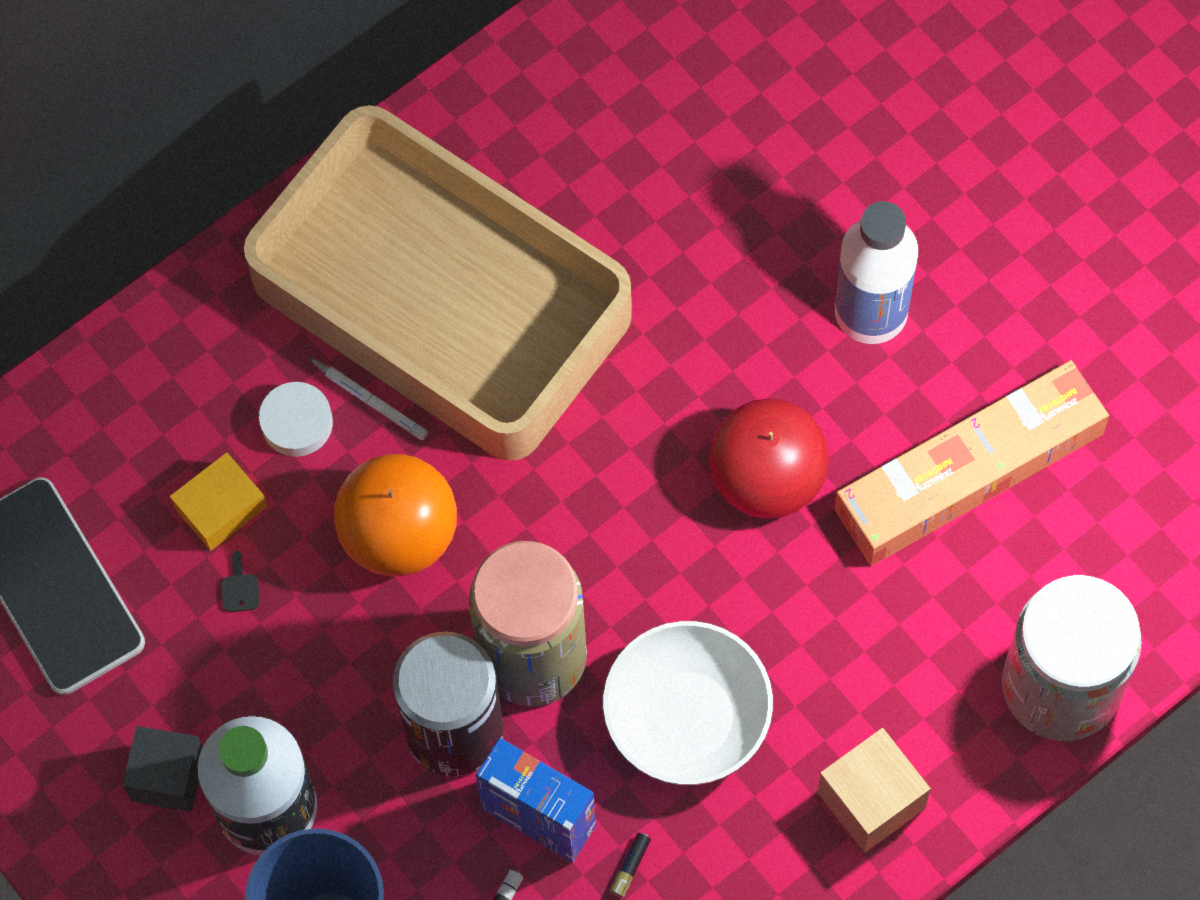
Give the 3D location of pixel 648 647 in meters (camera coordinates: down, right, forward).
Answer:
(0.133, 0.033, 2.375)

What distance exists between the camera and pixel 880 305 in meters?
2.408

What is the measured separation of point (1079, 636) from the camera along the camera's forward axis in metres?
2.265

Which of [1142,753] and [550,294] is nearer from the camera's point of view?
[550,294]

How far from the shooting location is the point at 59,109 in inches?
94.82

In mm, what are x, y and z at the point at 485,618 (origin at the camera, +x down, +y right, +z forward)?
(108, -73, 2256)

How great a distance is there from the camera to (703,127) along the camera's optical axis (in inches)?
99.77

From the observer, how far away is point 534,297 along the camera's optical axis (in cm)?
248.7

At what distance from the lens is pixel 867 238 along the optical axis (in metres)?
2.340

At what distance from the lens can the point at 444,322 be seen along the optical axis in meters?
2.482

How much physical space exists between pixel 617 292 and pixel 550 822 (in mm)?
399

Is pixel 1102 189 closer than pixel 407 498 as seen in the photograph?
No

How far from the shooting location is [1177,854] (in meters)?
3.182

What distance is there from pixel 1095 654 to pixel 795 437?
25.8 cm

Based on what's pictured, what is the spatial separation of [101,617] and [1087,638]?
667 mm

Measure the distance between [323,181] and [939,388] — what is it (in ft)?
1.504
